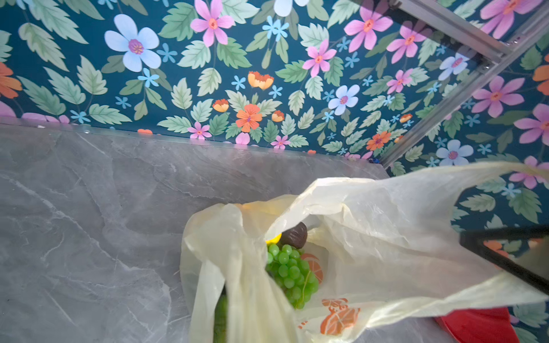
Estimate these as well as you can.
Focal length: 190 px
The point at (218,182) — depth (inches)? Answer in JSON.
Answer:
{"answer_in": 18.0}
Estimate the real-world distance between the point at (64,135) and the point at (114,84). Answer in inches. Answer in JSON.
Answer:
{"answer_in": 5.8}
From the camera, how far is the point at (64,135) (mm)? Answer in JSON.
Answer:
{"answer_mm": 399}
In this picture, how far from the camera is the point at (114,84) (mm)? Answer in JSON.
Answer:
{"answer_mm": 391}
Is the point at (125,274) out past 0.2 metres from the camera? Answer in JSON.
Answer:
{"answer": true}
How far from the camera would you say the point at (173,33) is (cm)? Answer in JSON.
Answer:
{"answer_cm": 34.9}
